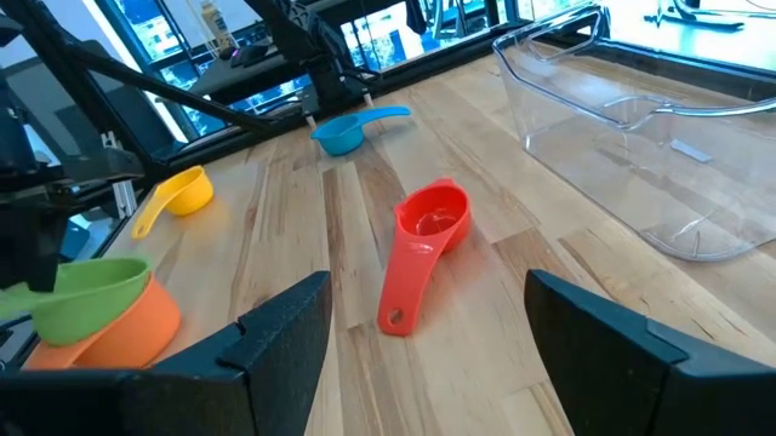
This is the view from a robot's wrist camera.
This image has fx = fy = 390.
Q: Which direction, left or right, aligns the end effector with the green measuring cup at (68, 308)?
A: Left.
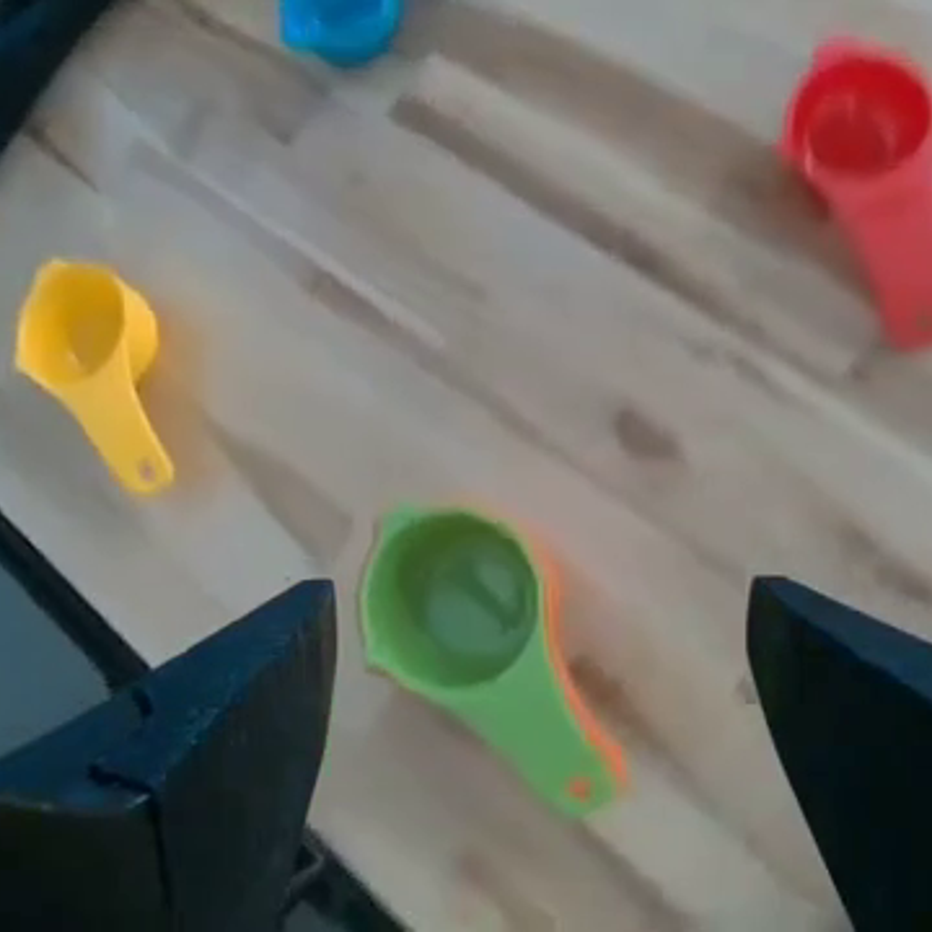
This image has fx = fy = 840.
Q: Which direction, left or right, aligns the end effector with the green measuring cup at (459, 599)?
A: Left.
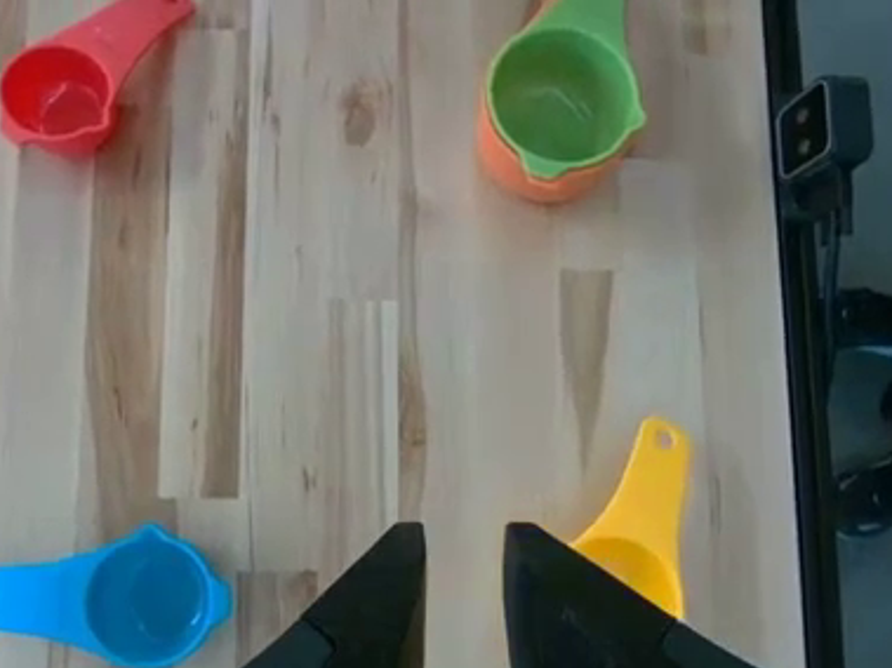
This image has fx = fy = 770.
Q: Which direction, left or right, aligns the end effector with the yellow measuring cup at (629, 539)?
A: Right.
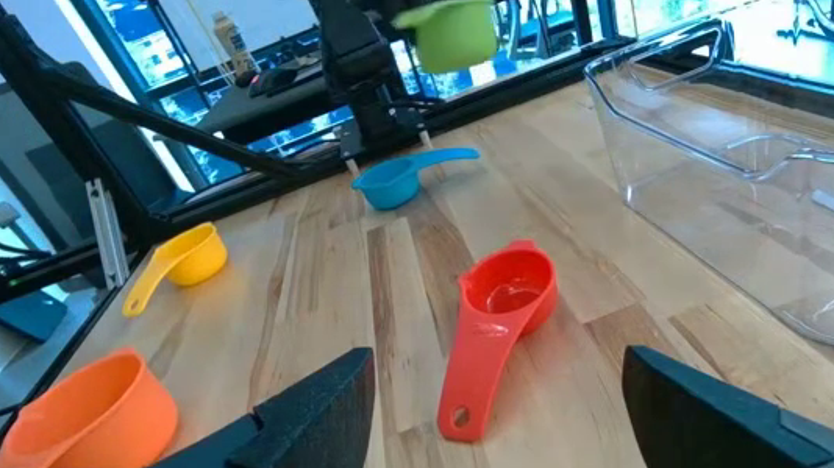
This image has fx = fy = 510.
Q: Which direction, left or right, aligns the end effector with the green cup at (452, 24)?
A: Left.
